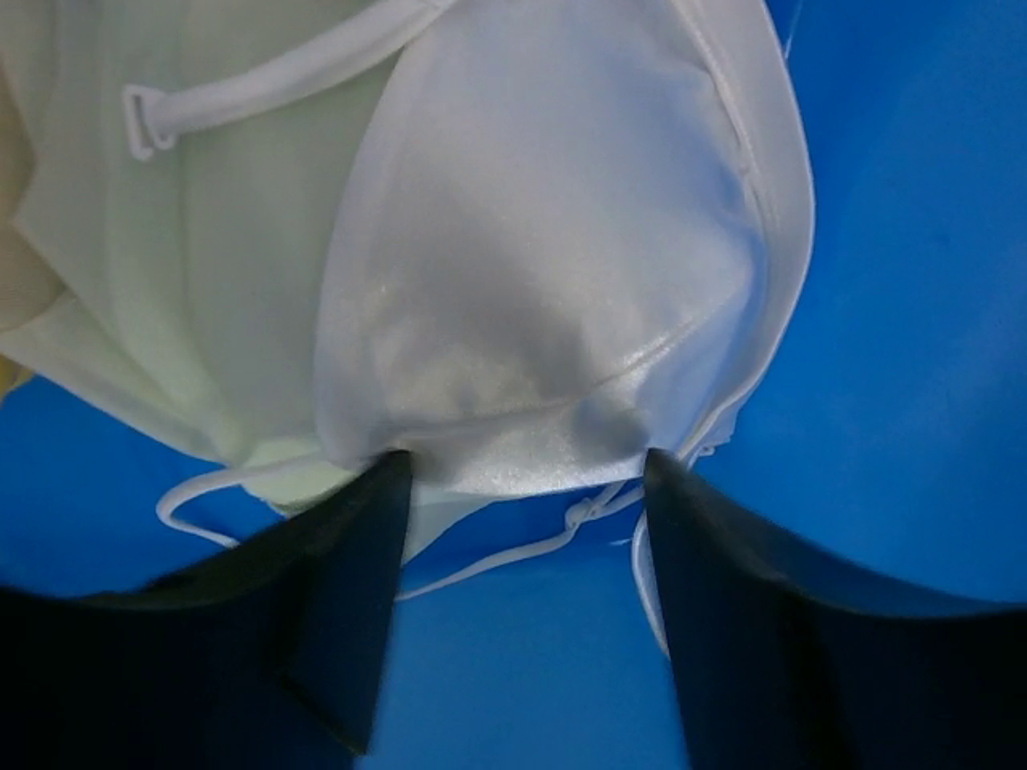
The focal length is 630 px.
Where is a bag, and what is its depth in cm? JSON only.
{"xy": [487, 236], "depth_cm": 11.3}
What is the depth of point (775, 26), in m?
0.146
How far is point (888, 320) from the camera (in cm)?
20.0
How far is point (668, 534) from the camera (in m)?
0.094
